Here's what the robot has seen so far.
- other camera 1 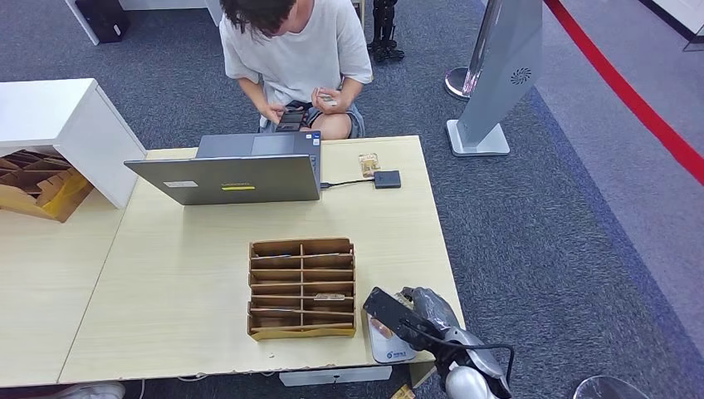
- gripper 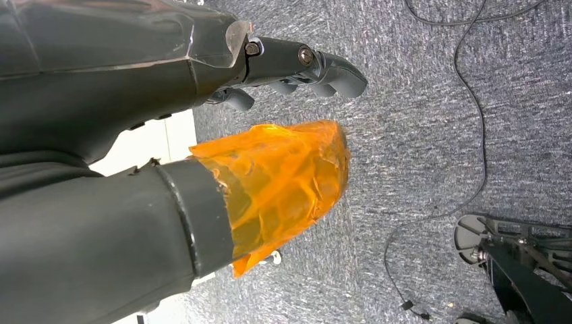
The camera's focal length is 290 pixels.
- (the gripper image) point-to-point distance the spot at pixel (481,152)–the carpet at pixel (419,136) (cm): 11.8
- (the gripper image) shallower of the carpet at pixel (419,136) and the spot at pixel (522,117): spot at pixel (522,117)
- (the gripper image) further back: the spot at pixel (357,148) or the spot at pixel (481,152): spot at pixel (357,148)
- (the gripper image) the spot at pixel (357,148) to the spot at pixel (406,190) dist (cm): 15.5
